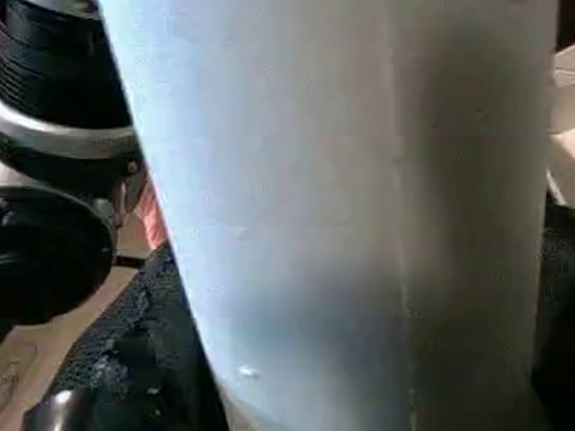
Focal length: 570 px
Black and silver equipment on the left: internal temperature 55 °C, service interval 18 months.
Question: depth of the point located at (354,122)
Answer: 2.0 in.

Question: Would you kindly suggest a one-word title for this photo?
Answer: Closeup

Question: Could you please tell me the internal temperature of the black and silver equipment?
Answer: 55 °C

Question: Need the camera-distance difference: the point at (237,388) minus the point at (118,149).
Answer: -6.2 in.

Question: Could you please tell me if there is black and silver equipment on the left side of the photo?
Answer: Yes, there is.

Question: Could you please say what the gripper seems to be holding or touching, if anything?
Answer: Apparently the large, pale, smooth object

